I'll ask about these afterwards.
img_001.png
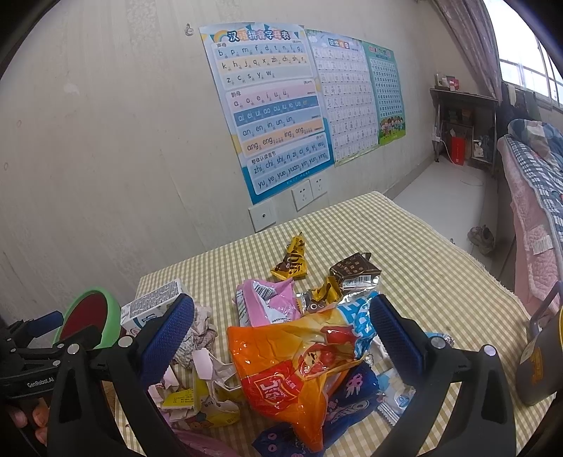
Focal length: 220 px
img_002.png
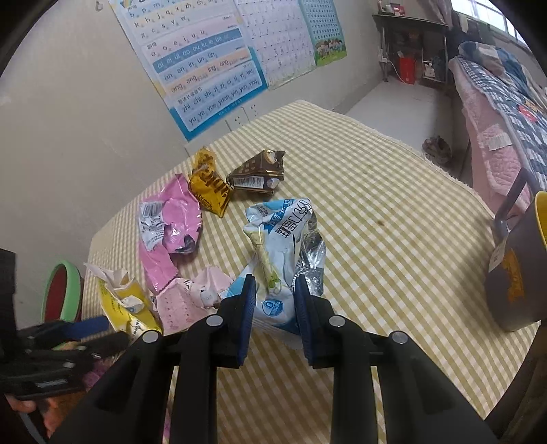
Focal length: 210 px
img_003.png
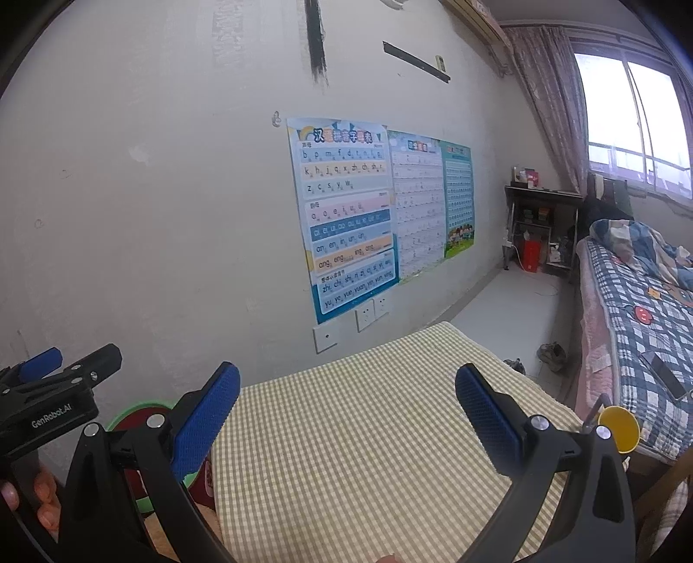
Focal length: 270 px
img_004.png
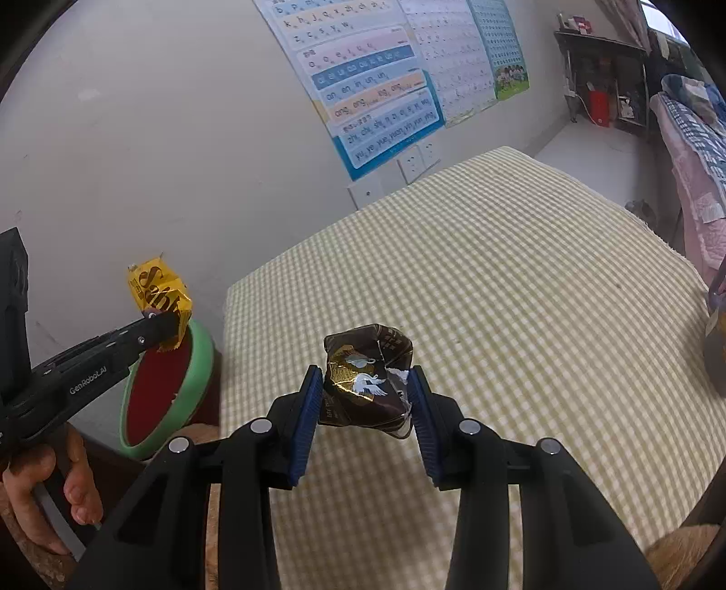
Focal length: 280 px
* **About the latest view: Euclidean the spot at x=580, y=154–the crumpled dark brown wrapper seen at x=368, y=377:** 1729 mm
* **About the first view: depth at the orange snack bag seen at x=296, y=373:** 125 mm
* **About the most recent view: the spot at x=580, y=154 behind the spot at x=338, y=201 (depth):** 363 mm
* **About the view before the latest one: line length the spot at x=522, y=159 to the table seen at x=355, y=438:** 2632 mm
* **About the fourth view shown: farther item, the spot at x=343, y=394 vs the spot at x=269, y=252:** the spot at x=269, y=252
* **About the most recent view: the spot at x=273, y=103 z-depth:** 440 mm
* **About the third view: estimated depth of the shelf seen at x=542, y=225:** 1823 mm
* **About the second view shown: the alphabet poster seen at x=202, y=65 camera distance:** 472 mm
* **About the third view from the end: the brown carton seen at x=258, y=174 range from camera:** 214 mm
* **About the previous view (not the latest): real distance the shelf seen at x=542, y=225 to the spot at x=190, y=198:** 2484 mm
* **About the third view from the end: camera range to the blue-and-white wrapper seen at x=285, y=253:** 131 mm
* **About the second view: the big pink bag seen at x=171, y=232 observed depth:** 206 mm
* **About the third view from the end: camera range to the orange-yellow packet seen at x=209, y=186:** 234 mm
